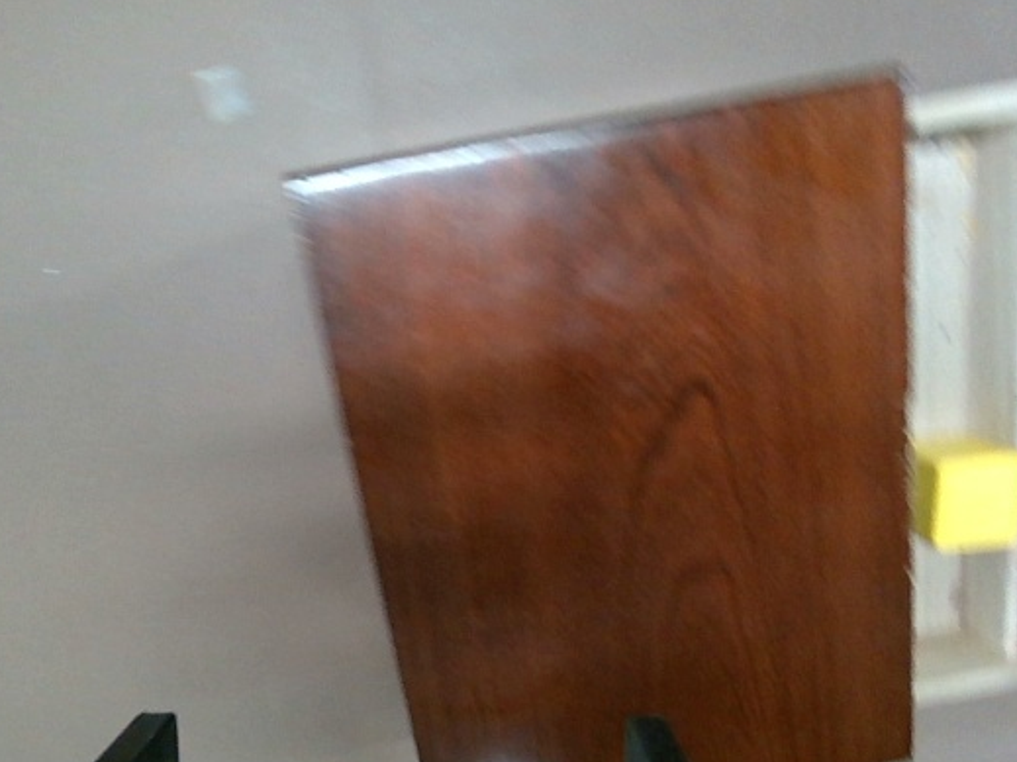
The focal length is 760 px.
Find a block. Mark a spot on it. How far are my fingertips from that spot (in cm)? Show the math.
Where the fingertips would meet: at (403, 734), depth ≈ 16.4 cm
Block: at (968, 492), depth ≈ 40.4 cm
Forward = object depth - fingertip depth = 40.4 - 16.4 = 24.0 cm
Right of the fingertips ≈ 28.8 cm
Down from the fingertips ≈ -3.8 cm
Straight-line distance = √(forward² + right² + down²) = √(24.0² + 28.8² + (-3.8)²) = 37.7 cm
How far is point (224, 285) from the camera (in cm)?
51.7
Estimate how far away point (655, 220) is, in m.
0.318
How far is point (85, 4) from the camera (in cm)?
46.7
